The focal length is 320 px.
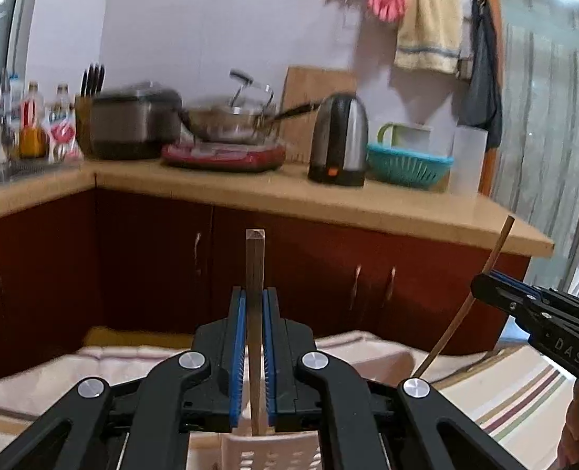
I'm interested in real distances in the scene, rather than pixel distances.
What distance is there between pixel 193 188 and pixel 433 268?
0.534 metres

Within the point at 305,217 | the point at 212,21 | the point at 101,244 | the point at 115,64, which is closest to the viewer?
the point at 305,217

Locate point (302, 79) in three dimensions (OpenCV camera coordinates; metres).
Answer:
(0.057, -0.549, 1.053)

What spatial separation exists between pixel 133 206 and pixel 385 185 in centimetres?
67.1

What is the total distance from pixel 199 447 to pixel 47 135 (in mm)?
997

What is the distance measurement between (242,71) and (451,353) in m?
1.152

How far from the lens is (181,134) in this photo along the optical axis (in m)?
0.969

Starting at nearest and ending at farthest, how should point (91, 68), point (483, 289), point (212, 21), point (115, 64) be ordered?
point (483, 289) → point (91, 68) → point (212, 21) → point (115, 64)

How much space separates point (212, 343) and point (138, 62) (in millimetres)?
1483

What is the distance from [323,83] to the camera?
40.98 inches

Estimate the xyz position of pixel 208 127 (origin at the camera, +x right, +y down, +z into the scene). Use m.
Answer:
(-0.214, -0.291, 0.820)

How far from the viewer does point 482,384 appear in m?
0.413

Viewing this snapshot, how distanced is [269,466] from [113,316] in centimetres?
86.0

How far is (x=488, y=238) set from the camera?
0.566m

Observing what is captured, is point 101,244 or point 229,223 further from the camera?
point 101,244

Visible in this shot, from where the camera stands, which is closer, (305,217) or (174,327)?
(305,217)

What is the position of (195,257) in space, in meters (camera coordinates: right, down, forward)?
(-0.219, 0.054, 0.733)

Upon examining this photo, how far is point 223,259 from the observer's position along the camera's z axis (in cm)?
71.6

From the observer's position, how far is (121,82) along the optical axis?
47.60 inches

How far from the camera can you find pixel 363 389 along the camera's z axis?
67 millimetres

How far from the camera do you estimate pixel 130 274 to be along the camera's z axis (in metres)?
0.801

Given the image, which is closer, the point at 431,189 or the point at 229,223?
the point at 229,223

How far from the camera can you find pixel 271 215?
0.657m
